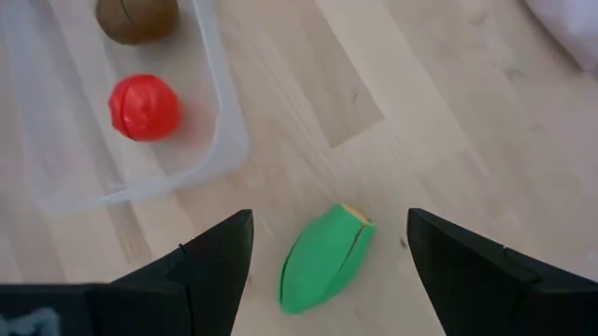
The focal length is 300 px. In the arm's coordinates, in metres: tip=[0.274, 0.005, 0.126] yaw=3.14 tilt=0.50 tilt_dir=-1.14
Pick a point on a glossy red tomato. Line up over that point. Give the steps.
Glossy red tomato: pixel (144, 104)
Spot straight below the gripper: (349, 209)
Error right in the image ≈ -0.148 m
Error up in the image ≈ 0.077 m
Image right, in the arm's axes = (cos(yaw), sin(yaw)) = (cos(3.14), sin(3.14)) = (-1.000, 0.002)
Image up, in the arm's axes = (-sin(yaw), cos(yaw)) = (-0.002, -1.000)
Move = error right × image right + error up × image up = -0.148 × (-1.000, 0.002) + 0.077 × (-0.002, -1.000) = (0.148, -0.077) m
New position = tip + move = (0.274, 0.005) + (0.148, -0.077) = (0.422, -0.072) m
Distance to move = √(0.148² + (-0.077)²) = 0.167 m
Lined up before the move (within 0.02 m)? 0.167 ≥ 0.02, so no
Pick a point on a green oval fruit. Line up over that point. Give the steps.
Green oval fruit: pixel (324, 259)
Spot straight below the gripper: (349, 209)
Error right in the image ≈ -0.016 m
Error up in the image ≈ -0.033 m
Image right, in the arm's axes = (cos(yaw), sin(yaw)) = (cos(3.14), sin(3.14)) = (-1.000, 0.002)
Image up, in the arm's axes = (-sin(yaw), cos(yaw)) = (-0.002, -1.000)
Move = error right × image right + error up × image up = -0.016 × (-1.000, 0.002) + (-0.033) × (-0.002, -1.000) = (0.016, 0.033) m
New position = tip + move = (0.274, 0.005) + (0.016, 0.033) = (0.290, 0.038) m
Distance to move = √(0.016² + 0.033²) = 0.037 m
Lined up before the move (within 0.02 m)? 0.037 ≥ 0.02, so no
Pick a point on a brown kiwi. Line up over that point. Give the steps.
Brown kiwi: pixel (137, 21)
Spot straight below the gripper: (349, 209)
Error right in the image ≈ -0.167 m
Error up in the image ≈ 0.150 m
Image right, in the arm's axes = (cos(yaw), sin(yaw)) = (cos(3.14), sin(3.14)) = (-1.000, 0.002)
Image up, in the arm's axes = (-sin(yaw), cos(yaw)) = (-0.002, -1.000)
Move = error right × image right + error up × image up = -0.167 × (-1.000, 0.002) + 0.150 × (-0.002, -1.000) = (0.167, -0.150) m
New position = tip + move = (0.274, 0.005) + (0.167, -0.150) = (0.441, -0.145) m
Distance to move = √(0.167² + (-0.150)²) = 0.224 m
Lined up before the move (within 0.02 m)? 0.224 ≥ 0.02, so no
